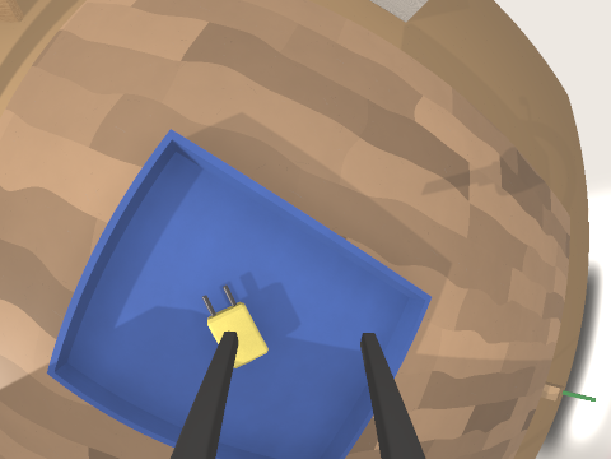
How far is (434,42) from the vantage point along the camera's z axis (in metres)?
1.473

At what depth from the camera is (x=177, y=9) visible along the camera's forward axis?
0.223 metres

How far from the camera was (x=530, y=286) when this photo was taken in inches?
15.33

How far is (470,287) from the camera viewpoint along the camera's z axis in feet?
1.054

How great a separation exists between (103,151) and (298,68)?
0.711ft

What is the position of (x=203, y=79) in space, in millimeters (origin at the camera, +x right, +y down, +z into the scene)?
(-101, -148, 229)

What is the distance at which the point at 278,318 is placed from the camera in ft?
0.758

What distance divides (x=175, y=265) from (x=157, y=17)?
0.923 ft

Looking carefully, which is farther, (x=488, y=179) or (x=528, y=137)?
(x=528, y=137)

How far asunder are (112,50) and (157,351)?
30.7cm

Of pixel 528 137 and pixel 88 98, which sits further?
pixel 528 137

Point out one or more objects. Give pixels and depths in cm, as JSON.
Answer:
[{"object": "plug", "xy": [237, 323], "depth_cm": 20.3}, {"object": "tray", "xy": [266, 265], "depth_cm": 23.2}]

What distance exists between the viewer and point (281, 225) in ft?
0.787

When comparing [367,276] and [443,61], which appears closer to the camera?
[367,276]

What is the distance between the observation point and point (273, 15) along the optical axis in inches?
10.30

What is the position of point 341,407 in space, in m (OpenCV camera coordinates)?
(0.038, 0.185, 0.243)

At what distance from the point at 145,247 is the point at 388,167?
0.256 m

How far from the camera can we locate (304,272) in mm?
243
